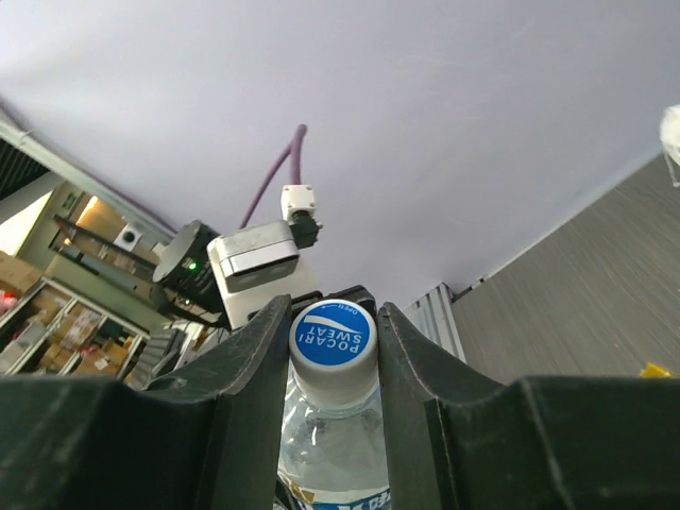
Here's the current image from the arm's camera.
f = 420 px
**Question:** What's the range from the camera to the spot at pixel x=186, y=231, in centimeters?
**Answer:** It's about 31.9 cm away.

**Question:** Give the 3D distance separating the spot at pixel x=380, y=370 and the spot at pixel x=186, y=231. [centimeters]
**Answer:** Straight line: 23.5 cm.

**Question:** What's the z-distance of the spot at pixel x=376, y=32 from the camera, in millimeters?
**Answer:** That's 655 mm.

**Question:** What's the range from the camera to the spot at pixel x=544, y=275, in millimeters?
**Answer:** Somewhere near 713 mm.

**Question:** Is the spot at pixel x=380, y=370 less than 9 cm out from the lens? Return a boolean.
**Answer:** False

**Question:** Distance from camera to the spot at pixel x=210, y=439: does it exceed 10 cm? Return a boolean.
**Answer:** False

